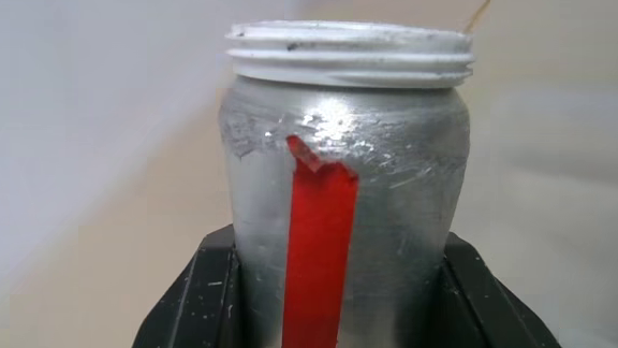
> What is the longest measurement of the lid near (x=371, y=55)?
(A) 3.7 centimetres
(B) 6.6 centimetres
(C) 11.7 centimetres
A
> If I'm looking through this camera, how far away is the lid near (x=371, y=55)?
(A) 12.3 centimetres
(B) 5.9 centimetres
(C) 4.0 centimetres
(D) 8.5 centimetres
B
